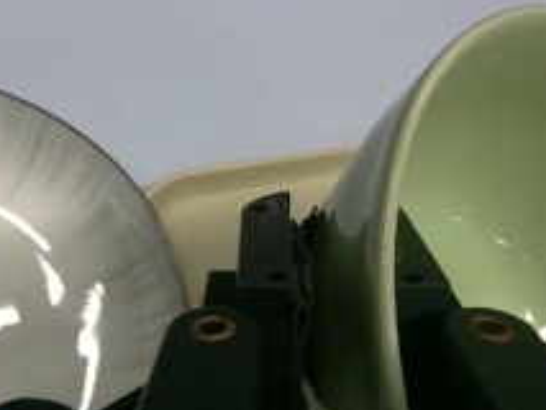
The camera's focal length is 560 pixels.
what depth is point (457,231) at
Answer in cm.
17.7 centimetres.
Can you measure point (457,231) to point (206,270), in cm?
9.6 centimetres.
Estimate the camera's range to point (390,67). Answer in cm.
34.0 centimetres.
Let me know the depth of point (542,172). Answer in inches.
6.7 inches.
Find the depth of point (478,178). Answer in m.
0.172 metres.
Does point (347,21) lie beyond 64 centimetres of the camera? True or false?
False.
